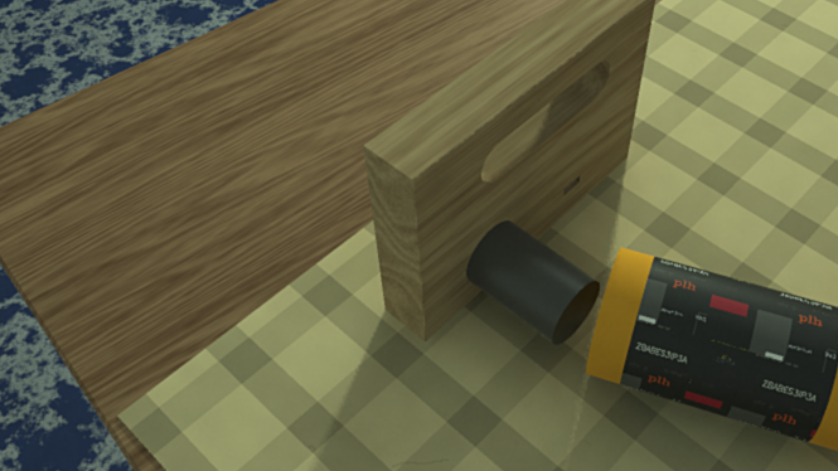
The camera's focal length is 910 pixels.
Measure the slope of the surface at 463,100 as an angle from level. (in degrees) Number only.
0

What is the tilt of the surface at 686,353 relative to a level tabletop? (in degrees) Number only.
49

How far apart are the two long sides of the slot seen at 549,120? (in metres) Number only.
0.022

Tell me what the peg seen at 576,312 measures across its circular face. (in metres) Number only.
0.034

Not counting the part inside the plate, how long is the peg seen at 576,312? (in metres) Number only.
0.050

